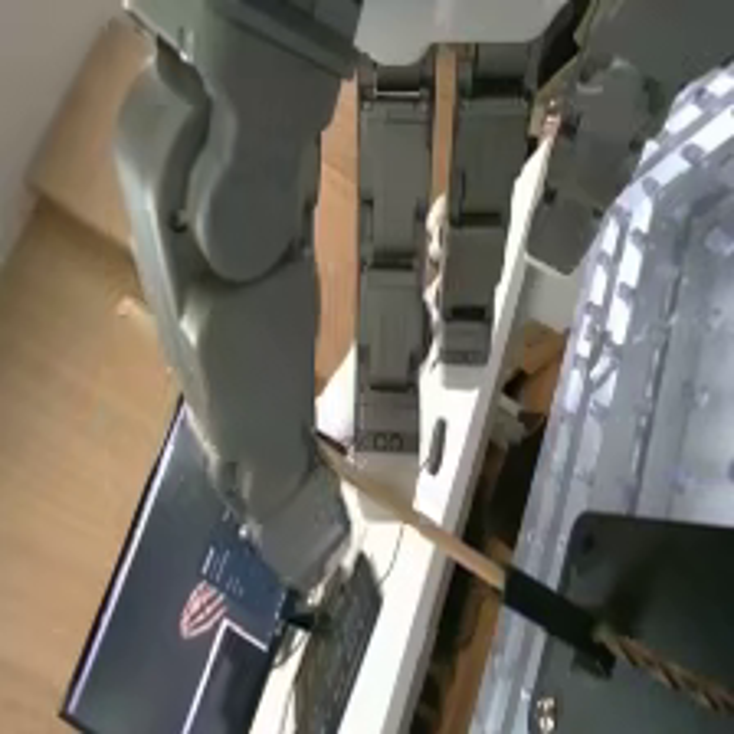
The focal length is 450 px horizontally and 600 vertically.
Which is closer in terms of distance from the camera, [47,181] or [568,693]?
[568,693]

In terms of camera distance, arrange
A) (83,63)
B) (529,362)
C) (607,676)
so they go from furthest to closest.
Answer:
(83,63) → (529,362) → (607,676)

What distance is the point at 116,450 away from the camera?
239.1 centimetres

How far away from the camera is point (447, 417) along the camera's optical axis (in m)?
0.640

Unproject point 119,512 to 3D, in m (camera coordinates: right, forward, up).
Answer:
(-1.337, 2.364, -0.592)

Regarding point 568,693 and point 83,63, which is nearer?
point 568,693

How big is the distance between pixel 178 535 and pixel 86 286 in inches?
82.15

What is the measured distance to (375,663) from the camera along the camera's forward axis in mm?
568

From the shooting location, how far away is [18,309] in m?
2.365

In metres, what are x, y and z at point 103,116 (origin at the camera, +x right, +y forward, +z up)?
(-1.434, 2.377, 1.001)

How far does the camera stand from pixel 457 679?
166.2 cm

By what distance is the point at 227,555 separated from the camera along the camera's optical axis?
2.744ft

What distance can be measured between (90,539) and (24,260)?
118.5 centimetres

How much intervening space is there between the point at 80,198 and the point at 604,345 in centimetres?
272.5

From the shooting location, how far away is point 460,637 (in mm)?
1727

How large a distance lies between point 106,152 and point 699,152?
2.766 m

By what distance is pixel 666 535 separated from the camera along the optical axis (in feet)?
0.469

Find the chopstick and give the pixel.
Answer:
(460,555)
